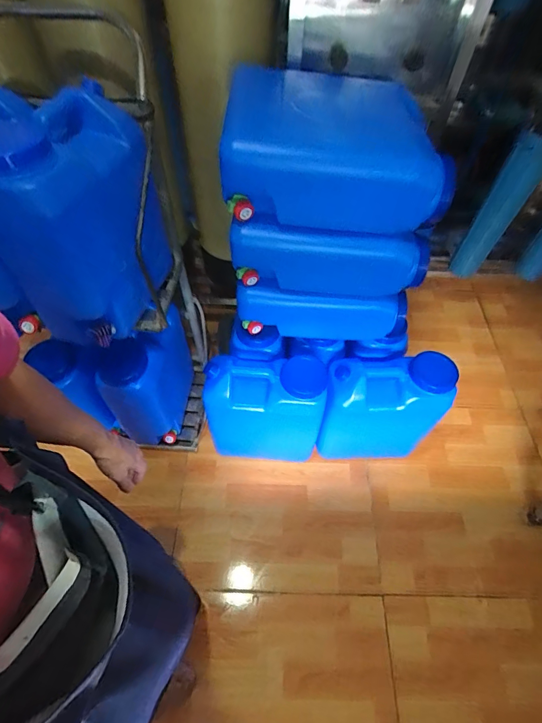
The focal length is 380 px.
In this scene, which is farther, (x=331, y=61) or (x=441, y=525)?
(x=441, y=525)

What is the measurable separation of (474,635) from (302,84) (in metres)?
1.527

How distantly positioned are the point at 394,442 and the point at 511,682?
679 mm

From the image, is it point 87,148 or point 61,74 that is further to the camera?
point 61,74

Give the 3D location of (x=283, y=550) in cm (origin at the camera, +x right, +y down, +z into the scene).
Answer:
(3.8, 58.1, 118.2)

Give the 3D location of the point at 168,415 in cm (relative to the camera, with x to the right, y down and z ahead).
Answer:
(-33.6, 17.7, 126.1)

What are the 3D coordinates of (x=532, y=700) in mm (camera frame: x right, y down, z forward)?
(684, 889, 1007)

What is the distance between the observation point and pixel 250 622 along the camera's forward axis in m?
1.113

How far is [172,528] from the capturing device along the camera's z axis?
1.246 meters

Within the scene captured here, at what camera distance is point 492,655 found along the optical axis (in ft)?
3.483

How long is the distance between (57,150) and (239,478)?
105.7 cm

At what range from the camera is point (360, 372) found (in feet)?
3.423

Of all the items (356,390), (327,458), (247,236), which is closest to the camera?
(247,236)

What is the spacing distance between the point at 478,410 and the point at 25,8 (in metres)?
1.778

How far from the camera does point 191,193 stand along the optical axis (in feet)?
4.388

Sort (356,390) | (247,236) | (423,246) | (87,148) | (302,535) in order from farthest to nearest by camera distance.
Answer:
(302,535) > (356,390) > (423,246) > (247,236) > (87,148)

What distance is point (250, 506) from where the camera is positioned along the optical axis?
4.192ft

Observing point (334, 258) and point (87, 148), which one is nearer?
point (87, 148)

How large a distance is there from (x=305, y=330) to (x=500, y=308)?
1392 mm

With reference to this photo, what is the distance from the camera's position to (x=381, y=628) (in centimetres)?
109.1

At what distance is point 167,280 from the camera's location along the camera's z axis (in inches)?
41.45

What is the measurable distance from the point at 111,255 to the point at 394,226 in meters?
0.573

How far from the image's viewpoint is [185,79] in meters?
1.083
